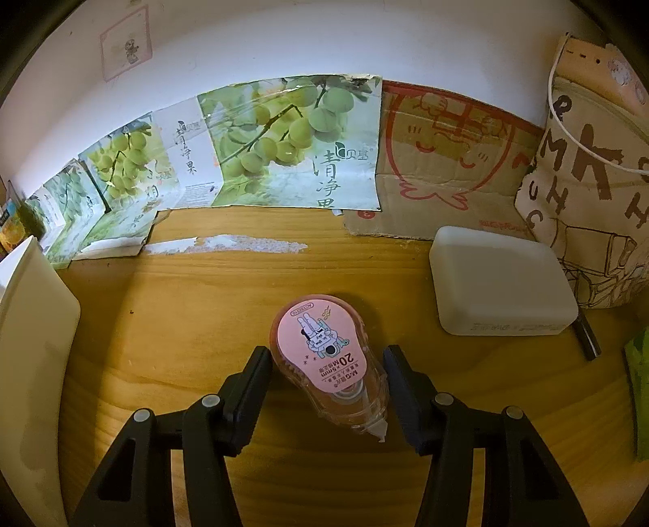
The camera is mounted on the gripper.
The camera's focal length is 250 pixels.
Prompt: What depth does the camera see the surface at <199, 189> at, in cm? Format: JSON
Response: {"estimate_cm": 23.8}

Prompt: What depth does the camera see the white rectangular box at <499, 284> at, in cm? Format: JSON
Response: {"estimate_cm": 12.3}

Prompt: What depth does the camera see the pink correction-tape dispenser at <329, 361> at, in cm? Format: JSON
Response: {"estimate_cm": 11.3}

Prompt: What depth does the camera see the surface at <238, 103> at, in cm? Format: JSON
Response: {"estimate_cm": 16.8}

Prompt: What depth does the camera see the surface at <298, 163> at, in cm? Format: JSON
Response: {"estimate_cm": 22.4}

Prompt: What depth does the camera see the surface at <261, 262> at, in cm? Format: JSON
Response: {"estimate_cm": 17.4}

